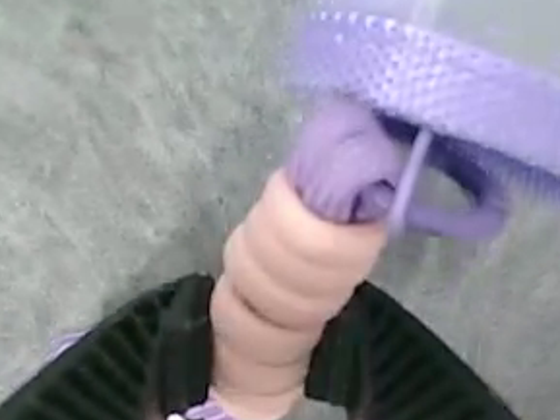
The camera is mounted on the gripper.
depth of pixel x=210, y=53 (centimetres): 19.1
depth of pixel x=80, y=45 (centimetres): 19.3
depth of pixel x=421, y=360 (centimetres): 11.0
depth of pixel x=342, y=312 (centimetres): 12.0
